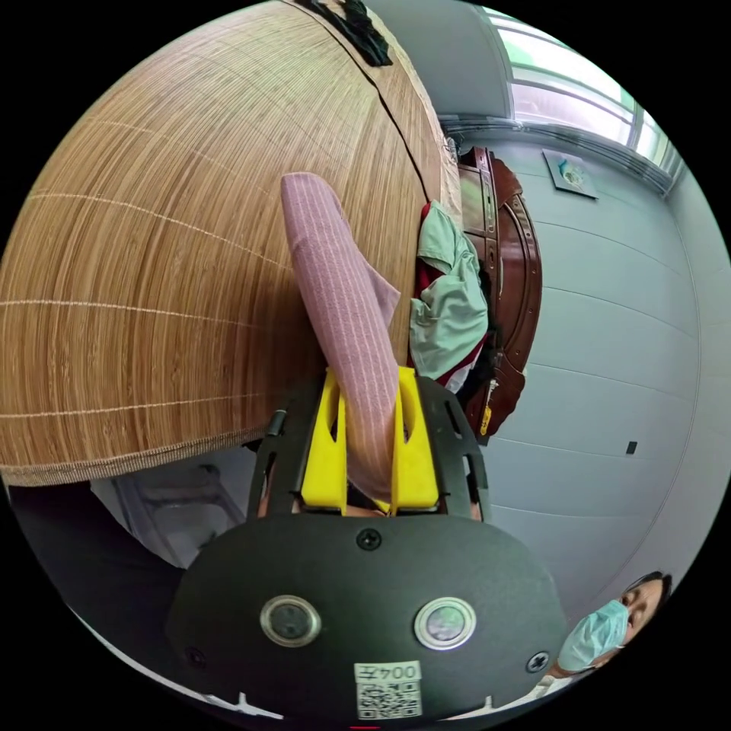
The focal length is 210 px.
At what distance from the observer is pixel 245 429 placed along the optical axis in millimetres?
210

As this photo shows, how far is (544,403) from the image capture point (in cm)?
130.4

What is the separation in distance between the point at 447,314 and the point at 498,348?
945 millimetres

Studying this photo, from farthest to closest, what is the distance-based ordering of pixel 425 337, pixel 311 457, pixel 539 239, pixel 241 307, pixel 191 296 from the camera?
pixel 539 239
pixel 425 337
pixel 241 307
pixel 191 296
pixel 311 457

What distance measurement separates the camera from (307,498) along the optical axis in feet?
0.200

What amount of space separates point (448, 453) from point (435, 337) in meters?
0.612

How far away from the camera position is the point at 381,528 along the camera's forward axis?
0.159 feet

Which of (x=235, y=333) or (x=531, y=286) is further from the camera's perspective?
(x=531, y=286)

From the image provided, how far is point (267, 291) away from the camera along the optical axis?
0.210 metres

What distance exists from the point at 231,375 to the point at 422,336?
0.576 m

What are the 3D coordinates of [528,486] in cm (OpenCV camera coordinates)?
(136.2, 95.4, 136.2)

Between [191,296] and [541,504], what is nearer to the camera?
[191,296]

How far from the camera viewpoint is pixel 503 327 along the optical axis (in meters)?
1.337

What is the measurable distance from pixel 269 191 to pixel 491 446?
1.922 meters

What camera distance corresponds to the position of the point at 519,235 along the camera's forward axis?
1200mm

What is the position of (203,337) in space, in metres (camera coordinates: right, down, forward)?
(-0.145, -0.032, 0.157)

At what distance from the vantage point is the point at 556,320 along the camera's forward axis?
1.209 metres

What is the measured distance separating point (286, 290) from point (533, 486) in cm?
214.0

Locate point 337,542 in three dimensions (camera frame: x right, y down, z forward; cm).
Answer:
(-0.8, 4.3, 4.5)

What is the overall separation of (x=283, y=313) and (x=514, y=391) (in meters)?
1.633

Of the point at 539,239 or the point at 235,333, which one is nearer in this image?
the point at 235,333

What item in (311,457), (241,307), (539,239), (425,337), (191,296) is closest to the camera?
(311,457)

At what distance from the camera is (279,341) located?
0.239m
